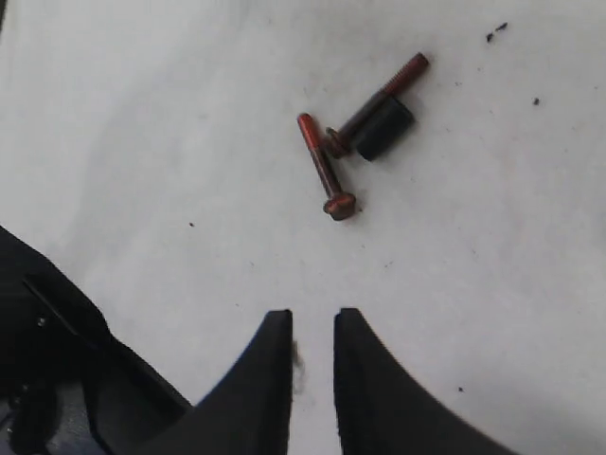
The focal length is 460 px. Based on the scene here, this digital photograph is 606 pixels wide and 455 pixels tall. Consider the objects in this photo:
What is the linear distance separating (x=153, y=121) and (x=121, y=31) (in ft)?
0.33

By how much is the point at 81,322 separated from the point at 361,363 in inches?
15.72

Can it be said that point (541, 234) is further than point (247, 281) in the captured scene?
No

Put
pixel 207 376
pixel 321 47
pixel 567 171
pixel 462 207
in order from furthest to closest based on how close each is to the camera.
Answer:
pixel 207 376
pixel 321 47
pixel 462 207
pixel 567 171

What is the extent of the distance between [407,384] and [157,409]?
31.2 centimetres

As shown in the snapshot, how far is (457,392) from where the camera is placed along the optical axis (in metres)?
0.23

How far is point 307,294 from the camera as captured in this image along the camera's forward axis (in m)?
0.28

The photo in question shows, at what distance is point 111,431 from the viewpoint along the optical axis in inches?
14.75

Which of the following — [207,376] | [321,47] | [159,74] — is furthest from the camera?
[159,74]

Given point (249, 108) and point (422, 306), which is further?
point (249, 108)

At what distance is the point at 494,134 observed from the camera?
0.22 metres

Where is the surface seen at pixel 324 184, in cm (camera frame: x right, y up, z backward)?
(0.9, 1.4, -27.2)

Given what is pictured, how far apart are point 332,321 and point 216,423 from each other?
0.674 feet

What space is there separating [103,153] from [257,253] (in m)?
0.21

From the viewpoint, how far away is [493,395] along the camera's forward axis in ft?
0.72

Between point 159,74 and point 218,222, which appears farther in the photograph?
point 159,74

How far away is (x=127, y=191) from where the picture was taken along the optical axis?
1.322 feet

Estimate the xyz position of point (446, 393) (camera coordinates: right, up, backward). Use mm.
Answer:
(68, -92, -232)

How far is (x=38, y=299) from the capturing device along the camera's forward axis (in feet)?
1.52

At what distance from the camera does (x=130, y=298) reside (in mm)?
390

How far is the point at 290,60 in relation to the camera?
30.4 centimetres

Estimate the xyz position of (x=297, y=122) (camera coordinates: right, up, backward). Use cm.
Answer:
(-0.7, 5.4, -29.0)

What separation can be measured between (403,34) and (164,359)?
285 millimetres
